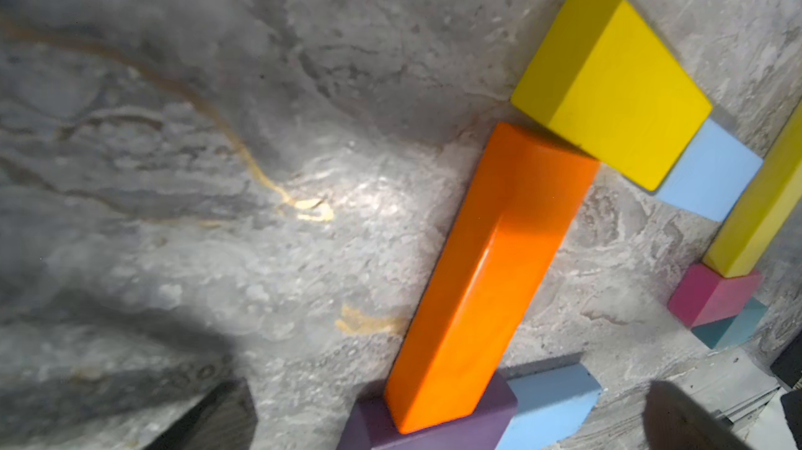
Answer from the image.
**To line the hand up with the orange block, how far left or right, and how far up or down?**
11 mm to the right / 18 mm up

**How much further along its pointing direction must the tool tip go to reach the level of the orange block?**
24 mm

